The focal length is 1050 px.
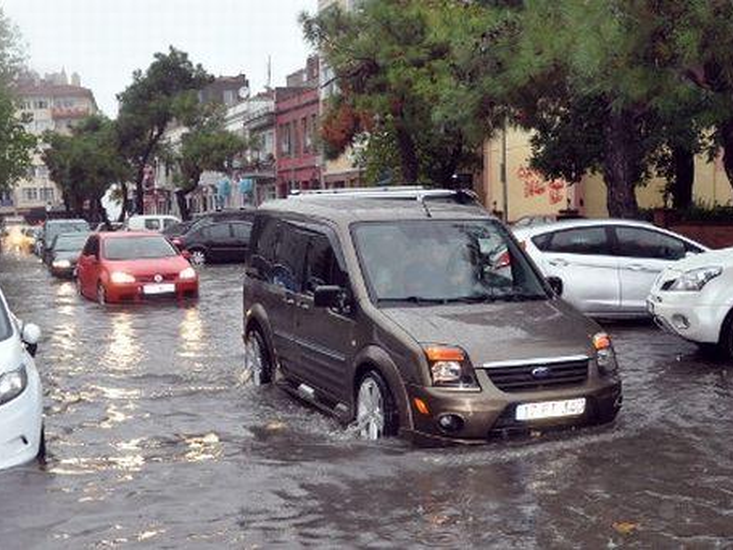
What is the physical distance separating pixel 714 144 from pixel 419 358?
19985mm

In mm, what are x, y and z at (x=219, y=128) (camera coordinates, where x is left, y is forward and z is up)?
(8697, 61887, 8696)

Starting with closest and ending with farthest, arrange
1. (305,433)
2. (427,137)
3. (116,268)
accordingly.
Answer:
(305,433) < (116,268) < (427,137)

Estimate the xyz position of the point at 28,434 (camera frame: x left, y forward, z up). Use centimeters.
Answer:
(239, 734, -113)

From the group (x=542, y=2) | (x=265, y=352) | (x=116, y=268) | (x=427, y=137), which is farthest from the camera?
(x=427, y=137)

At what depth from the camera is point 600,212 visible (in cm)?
3713

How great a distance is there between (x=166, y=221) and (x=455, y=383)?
123ft

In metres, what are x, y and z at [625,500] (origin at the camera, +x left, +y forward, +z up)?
(-1.62, 6.60, -1.41)

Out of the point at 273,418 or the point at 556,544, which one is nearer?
the point at 556,544

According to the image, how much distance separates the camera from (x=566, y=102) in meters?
21.8

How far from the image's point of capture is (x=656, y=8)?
10462mm

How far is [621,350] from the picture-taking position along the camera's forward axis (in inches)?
515

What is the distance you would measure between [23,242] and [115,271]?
49.7 meters

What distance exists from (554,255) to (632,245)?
1.11 meters

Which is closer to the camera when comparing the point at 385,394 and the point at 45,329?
the point at 385,394

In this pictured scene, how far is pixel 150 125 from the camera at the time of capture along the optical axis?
6078 centimetres

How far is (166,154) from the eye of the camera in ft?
214

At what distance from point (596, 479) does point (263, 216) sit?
5086 mm

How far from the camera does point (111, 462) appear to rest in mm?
7913

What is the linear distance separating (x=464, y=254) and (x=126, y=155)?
56.5 metres

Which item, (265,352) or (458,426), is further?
(265,352)

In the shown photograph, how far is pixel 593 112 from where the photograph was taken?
25512mm

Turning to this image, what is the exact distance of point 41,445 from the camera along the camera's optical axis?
791 centimetres
